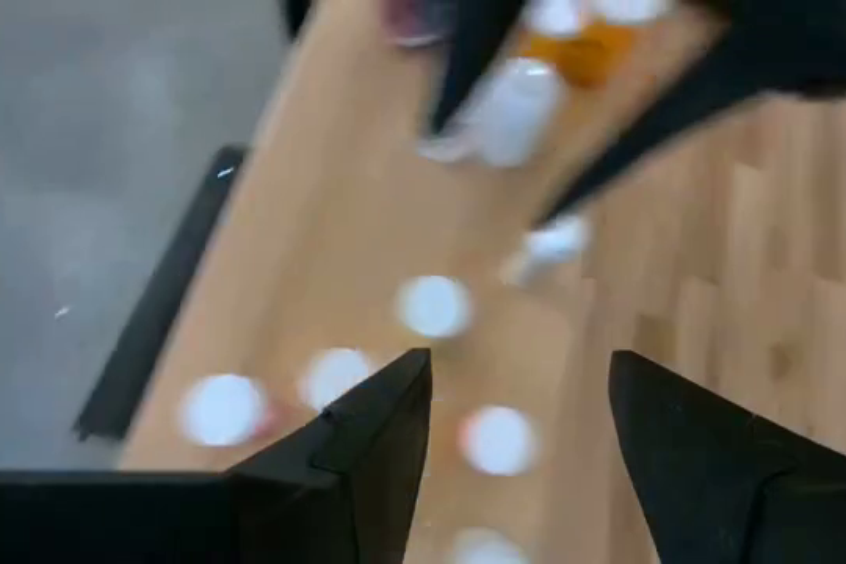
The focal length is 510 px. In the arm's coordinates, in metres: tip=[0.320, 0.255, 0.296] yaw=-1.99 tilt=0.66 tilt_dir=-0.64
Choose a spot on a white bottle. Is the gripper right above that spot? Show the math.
White bottle: pixel (517, 110)
Going straight down, the gripper lands at: (453, 412)
Offset right in the image ≈ 0.025 m
Offset up in the image ≈ 0.145 m
Image right, in the arm's axes = (cos(yaw), sin(yaw)) = (cos(-1.99), sin(-1.99)) = (-0.407, -0.913)
Image up, in the arm's axes = (-sin(yaw), cos(yaw)) = (0.913, -0.407)
Move = offset right × image right + offset up × image up = 0.025 × (-0.407, -0.913) + 0.145 × (0.913, -0.407) = (0.122, -0.082) m
Target = tip + move = (0.320, 0.255) + (0.122, -0.082) = (0.442, 0.173) m
Length of the move = √(0.122² + (-0.082)²) = 0.147 m
Lined up (within 0.02 m)? 0.147 ≥ 0.02, so no
